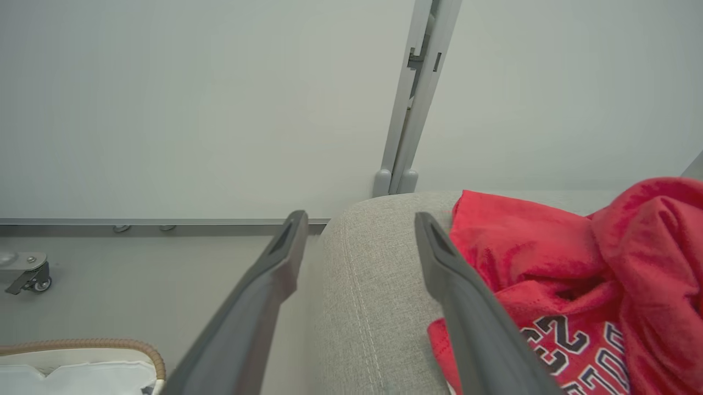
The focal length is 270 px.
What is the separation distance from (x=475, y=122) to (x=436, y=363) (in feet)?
1.794

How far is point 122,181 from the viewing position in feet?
1.849

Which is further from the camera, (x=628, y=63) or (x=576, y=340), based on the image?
(x=628, y=63)

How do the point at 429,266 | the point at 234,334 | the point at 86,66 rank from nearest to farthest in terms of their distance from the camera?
1. the point at 234,334
2. the point at 429,266
3. the point at 86,66

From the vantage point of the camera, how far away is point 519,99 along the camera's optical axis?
0.585m

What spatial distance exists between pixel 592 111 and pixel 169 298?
1.057 m

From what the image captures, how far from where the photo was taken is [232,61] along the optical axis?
0.465 m

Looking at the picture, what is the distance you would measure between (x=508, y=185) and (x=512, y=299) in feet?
2.226

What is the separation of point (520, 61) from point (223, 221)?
0.758m

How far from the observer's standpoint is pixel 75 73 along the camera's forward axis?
1.420 ft

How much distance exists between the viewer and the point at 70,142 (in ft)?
1.634

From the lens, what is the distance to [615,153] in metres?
0.717

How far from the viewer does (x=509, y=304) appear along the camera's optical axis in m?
0.155

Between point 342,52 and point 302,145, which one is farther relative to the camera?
point 302,145

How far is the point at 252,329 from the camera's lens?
6.3 cm

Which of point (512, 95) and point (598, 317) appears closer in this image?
point (598, 317)

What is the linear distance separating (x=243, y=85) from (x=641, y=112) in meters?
0.948

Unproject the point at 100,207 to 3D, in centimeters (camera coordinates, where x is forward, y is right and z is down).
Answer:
(59.2, -57.3, 2.4)

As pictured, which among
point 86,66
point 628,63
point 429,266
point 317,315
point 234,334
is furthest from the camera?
point 628,63

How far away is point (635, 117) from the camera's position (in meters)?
0.652

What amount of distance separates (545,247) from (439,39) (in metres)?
0.466

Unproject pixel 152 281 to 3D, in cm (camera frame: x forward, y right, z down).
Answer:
(58.7, -44.2, 18.8)

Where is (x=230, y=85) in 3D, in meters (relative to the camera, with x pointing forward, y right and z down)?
(0.488, -0.222, -0.205)
